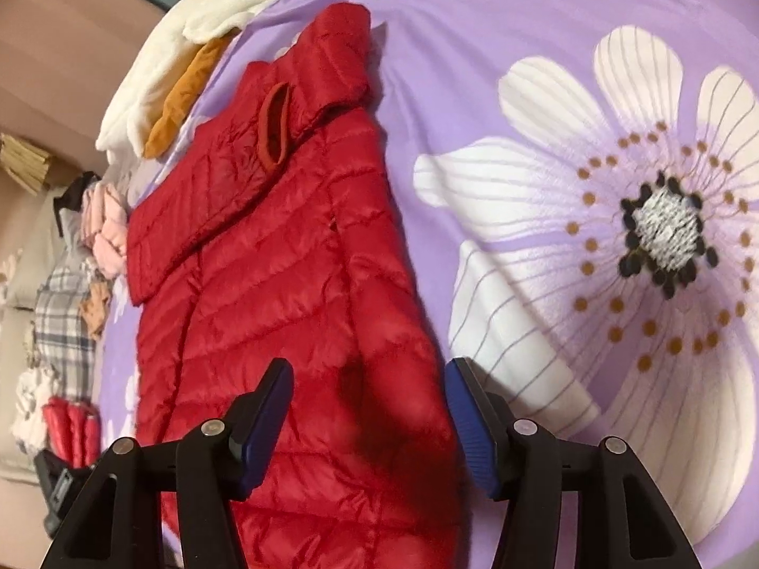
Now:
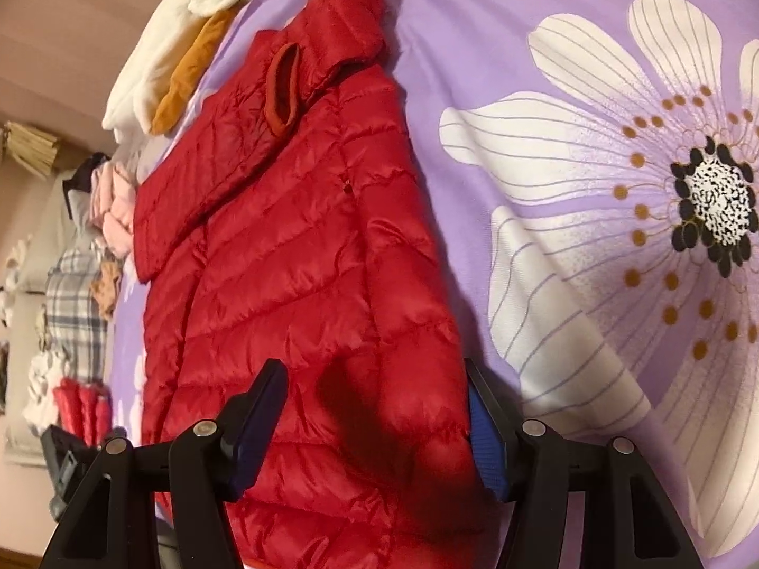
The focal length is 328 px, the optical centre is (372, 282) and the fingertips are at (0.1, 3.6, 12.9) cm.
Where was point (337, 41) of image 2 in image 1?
[325, 83]
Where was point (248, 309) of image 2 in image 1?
[243, 334]
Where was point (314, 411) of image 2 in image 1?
[306, 424]
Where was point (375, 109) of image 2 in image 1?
[357, 151]
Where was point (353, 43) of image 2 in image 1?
[340, 86]
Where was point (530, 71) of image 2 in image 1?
[497, 117]
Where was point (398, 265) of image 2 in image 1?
[377, 295]
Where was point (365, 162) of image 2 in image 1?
[348, 202]
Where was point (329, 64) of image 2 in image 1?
[317, 106]
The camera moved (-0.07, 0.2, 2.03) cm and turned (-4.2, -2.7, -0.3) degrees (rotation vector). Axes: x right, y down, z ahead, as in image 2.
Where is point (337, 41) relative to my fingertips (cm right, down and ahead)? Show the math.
In image 1: (325, 83)
Lens distortion: too large to triangulate
Depth by eye ≈ 17.3 cm
Right of the camera ≈ -2.3 cm
Down from the camera ≈ -16.0 cm
From the fingertips = (right, down, depth) - fingertips = (-2.3, -16.0, 17.3) - (0.1, 3.6, 12.9) = (-2.4, -19.6, 4.4) cm
Is that point where the fingertips would close? no
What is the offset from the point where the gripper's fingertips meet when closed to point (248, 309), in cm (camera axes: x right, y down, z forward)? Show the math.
In image 1: (243, 334)
Lens distortion: too large to triangulate
Depth by eye ≈ 18.0 cm
Right of the camera ≈ -7.2 cm
Down from the camera ≈ 1.6 cm
From the fingertips = (right, down, depth) - fingertips = (-7.2, 1.6, 18.0) - (0.1, 3.6, 12.9) = (-7.3, -2.0, 5.1) cm
Is that point where the fingertips would close? no
